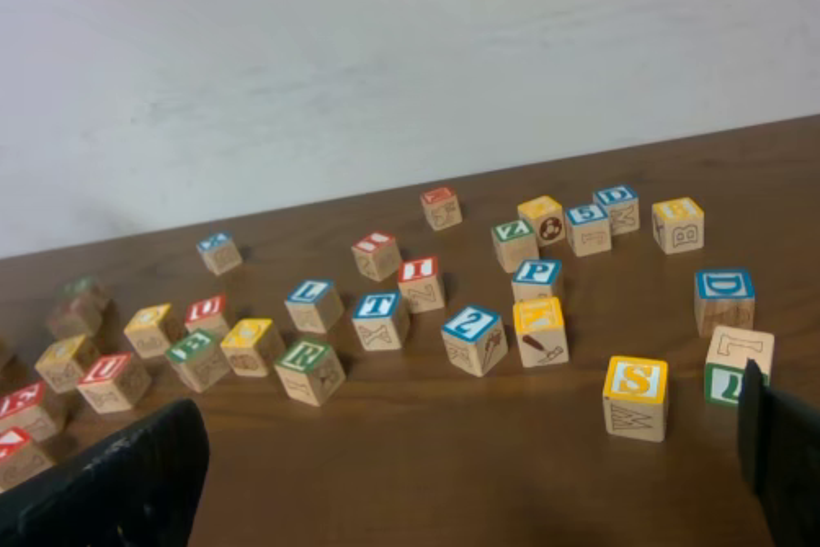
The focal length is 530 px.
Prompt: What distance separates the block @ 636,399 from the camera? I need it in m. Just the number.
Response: 0.266

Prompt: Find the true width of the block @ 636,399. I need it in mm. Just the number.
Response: 31

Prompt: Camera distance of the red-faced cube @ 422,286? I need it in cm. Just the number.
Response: 40.4

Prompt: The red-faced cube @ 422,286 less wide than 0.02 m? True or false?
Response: false

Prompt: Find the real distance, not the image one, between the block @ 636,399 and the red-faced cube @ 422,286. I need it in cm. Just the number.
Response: 18.8

